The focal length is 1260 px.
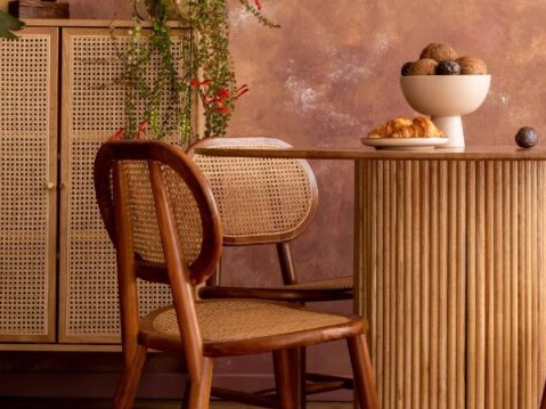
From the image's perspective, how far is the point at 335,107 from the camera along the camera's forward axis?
171 inches

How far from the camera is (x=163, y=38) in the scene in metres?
4.02

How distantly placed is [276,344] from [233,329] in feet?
0.40

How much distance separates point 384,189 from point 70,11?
1.96 meters

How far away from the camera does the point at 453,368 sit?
9.22ft

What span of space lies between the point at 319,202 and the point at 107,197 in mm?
1620

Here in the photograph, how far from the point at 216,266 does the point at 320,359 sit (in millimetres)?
1878

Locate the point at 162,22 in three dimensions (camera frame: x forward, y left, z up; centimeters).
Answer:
(403, 35, 58)

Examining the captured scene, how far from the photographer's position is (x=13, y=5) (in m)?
4.25

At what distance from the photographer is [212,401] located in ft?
14.0

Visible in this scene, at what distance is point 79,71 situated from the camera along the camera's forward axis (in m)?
4.10

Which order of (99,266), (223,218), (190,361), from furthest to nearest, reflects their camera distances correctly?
(99,266) → (223,218) → (190,361)

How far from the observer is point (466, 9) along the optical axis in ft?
14.0

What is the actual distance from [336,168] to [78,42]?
0.97 m

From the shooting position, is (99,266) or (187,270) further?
(99,266)

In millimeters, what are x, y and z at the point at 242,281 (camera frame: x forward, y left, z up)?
(4425, 102, -267)

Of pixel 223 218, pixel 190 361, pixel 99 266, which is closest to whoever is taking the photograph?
pixel 190 361

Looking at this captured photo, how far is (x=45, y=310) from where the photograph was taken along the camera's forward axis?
13.6 feet

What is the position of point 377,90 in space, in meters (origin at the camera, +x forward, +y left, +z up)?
(4.33, -0.36, 0.39)

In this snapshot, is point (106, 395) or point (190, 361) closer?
point (190, 361)

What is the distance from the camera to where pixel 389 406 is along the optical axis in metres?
2.87

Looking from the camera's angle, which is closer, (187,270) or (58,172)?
(187,270)

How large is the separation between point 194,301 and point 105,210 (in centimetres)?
32
